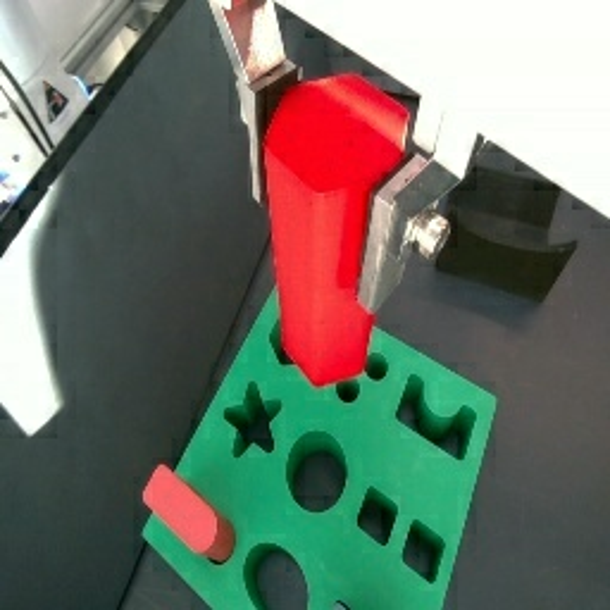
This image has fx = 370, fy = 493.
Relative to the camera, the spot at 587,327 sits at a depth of 39.9 cm.
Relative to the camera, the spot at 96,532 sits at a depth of 33.5 cm.
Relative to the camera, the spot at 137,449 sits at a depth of 36.4 cm.
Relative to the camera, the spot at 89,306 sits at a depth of 34.9 cm.
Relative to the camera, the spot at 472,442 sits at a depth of 31.8 cm.
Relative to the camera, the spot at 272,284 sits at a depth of 46.8 cm.
